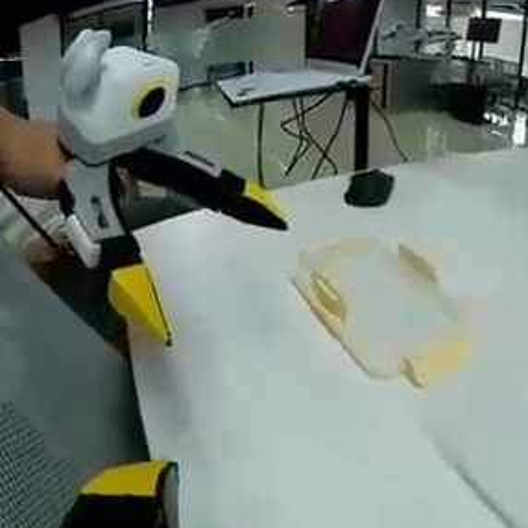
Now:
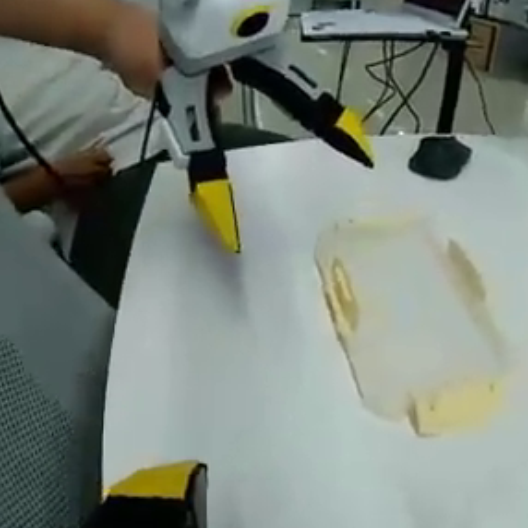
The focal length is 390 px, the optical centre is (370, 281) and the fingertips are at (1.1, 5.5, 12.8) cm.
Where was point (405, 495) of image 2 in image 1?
[420, 430]
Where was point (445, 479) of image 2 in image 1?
[448, 411]
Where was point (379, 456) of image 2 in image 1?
[391, 407]
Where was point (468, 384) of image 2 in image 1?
[444, 344]
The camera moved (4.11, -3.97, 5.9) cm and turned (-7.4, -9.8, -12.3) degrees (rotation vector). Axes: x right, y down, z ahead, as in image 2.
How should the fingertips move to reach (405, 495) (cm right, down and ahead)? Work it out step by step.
Same point in image 1: (420, 430)
Lens distortion: too large to triangulate
Depth by eye: about 19.0 cm
Right of the camera: about 1.9 cm
Down from the camera: about 11.8 cm
Offset = (right, down, depth) - fingertips = (1.9, 11.8, 19.0) - (1.1, 5.5, 12.8) = (0.8, 6.3, 6.2) cm
If I closed now, would that point be between the fingertips? no
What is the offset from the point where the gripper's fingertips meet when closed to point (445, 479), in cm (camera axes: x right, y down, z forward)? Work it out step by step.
Same point in image 1: (448, 411)
Lens distortion: too large to triangulate
Depth by eye: about 19.8 cm
Right of the camera: about 4.2 cm
Down from the camera: about 11.2 cm
Offset = (right, down, depth) - fingertips = (4.2, 11.2, 19.8) - (1.1, 5.5, 12.8) = (3.1, 5.7, 7.0) cm
If I closed now, would that point be between the fingertips? no
